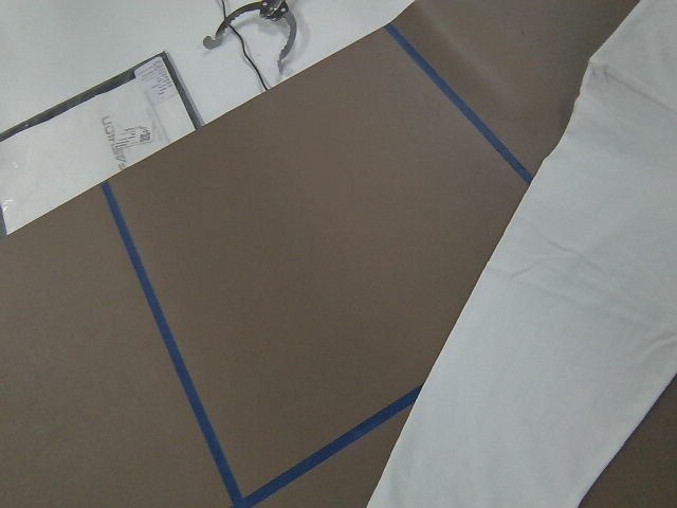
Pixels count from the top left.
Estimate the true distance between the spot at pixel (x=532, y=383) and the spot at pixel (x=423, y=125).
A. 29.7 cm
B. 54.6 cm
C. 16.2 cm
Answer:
A
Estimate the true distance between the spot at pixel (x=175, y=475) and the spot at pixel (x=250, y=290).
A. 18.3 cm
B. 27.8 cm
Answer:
A
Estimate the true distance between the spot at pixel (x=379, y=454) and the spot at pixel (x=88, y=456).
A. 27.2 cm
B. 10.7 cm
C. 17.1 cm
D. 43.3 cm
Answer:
A
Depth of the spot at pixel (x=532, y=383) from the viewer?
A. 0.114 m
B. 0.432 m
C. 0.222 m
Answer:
B
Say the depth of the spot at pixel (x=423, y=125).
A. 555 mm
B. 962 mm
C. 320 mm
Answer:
A
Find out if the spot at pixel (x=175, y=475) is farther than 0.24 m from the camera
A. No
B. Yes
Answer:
B
